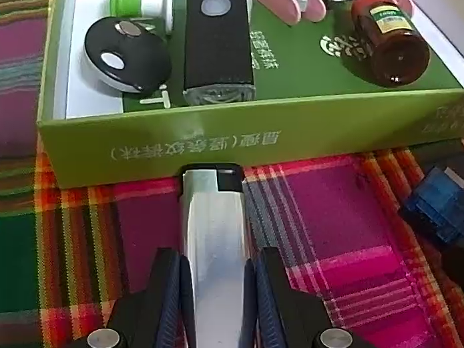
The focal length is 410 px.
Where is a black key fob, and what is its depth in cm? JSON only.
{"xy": [126, 61], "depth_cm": 16.1}
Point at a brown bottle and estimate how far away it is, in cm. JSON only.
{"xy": [392, 41], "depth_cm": 17.3}
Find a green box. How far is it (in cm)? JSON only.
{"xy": [215, 135], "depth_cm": 13.7}
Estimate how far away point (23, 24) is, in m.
0.209
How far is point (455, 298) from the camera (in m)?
0.128
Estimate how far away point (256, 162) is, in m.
0.155
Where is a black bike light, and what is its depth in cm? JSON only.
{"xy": [218, 41], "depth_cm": 16.0}
